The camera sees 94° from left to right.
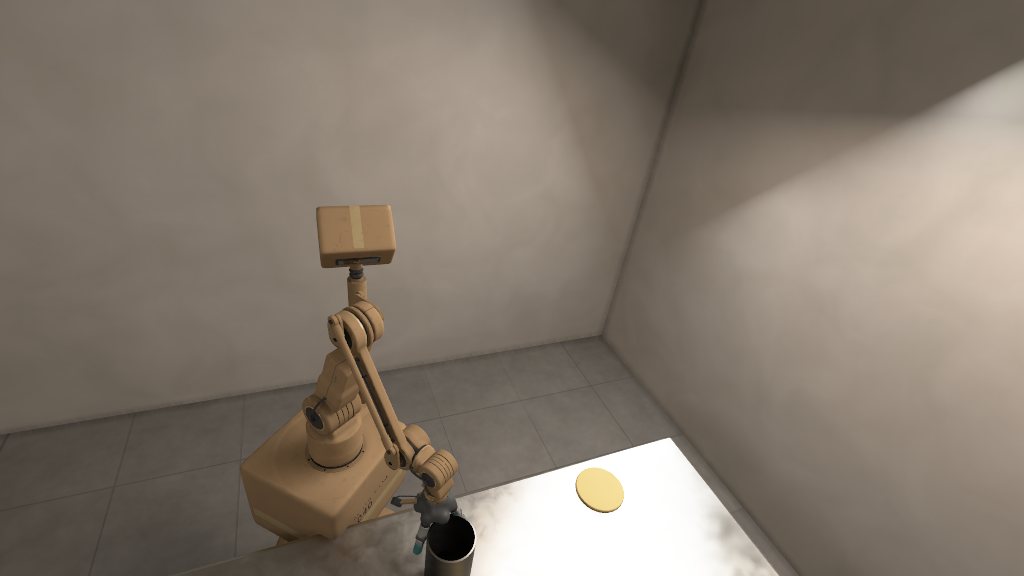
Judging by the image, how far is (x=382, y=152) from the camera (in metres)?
2.229

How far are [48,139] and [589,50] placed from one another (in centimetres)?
222.9

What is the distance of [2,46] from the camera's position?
1.574 meters

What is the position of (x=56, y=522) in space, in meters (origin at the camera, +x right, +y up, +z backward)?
(-1.895, -0.976, -2.000)

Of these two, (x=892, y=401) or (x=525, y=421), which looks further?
(x=525, y=421)

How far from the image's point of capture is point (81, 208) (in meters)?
1.905

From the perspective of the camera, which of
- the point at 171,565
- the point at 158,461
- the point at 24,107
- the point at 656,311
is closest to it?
the point at 24,107

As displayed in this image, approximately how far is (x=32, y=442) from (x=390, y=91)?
236.5 centimetres

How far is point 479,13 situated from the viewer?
205.7cm

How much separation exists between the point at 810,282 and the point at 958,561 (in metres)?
1.074

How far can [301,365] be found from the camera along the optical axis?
2.720m

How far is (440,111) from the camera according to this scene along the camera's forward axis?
2225 millimetres

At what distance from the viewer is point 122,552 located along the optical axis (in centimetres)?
193.9

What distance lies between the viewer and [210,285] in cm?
227.1

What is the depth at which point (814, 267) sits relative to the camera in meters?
2.018

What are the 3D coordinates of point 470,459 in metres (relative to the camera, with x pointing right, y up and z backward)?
(-0.218, -0.902, -2.527)

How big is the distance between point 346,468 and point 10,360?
1.893 metres

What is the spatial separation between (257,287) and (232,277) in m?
0.119

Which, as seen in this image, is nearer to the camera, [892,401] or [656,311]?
[892,401]

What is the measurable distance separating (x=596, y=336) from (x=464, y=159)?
1.760m

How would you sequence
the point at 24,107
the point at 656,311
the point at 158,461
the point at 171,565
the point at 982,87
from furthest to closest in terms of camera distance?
the point at 656,311 > the point at 158,461 > the point at 171,565 > the point at 24,107 > the point at 982,87

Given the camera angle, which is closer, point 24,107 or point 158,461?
point 24,107

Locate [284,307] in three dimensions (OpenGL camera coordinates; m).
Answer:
(-1.174, -0.101, -2.479)
